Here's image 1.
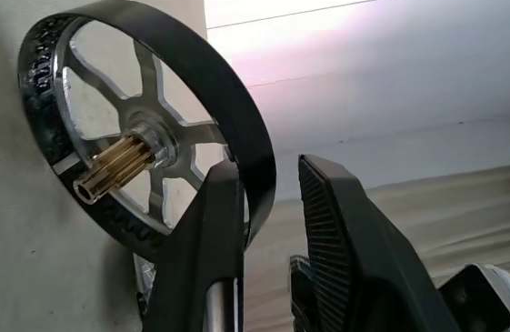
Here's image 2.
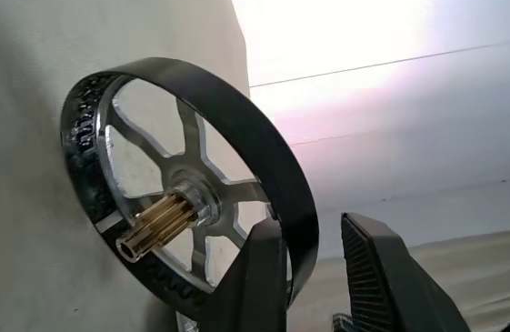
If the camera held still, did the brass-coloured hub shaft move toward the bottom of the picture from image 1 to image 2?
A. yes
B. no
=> A.
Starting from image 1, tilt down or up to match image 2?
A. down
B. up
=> B.
